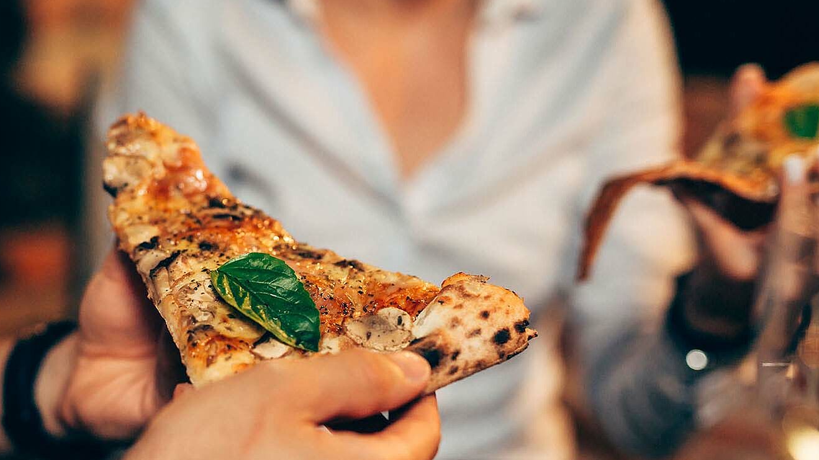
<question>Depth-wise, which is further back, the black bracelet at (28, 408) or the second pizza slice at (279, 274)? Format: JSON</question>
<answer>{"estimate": "black bracelet"}</answer>
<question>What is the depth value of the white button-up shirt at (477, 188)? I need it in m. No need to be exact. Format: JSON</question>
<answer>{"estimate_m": 0.90}</answer>
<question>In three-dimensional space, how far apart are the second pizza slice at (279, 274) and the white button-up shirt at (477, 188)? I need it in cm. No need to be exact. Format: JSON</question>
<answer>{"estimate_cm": 44}</answer>
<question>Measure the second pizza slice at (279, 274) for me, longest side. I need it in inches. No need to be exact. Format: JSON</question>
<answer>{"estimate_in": 7}</answer>
